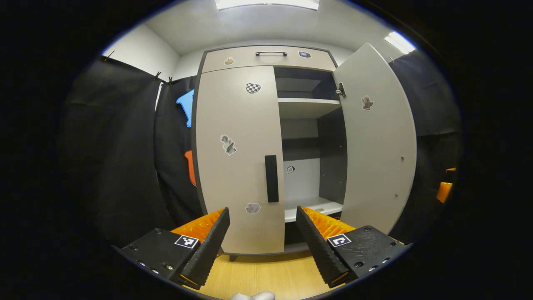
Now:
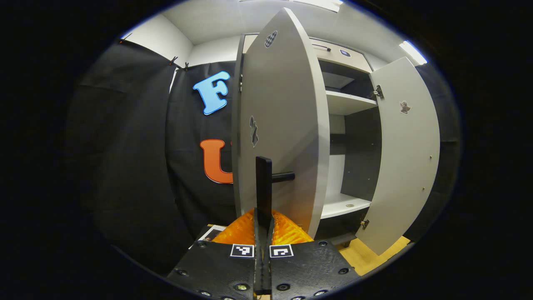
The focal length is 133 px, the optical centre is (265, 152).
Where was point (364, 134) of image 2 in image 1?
[334, 137]
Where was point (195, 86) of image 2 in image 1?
[178, 100]
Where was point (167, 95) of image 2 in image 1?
[153, 109]
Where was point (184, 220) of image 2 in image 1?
[176, 224]
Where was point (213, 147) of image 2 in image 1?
hidden
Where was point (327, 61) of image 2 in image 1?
[283, 66]
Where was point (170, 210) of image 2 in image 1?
[162, 215]
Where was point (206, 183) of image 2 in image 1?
[192, 189]
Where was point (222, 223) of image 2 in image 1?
hidden
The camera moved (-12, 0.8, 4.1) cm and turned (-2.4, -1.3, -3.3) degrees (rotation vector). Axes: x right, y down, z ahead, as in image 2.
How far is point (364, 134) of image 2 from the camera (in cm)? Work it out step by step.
In image 1: (334, 137)
Lens distortion: too large to triangulate
Depth ≈ 44.1 cm
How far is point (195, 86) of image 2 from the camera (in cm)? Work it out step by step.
In image 1: (178, 100)
Lens distortion: too large to triangulate
Depth ≈ 71.8 cm
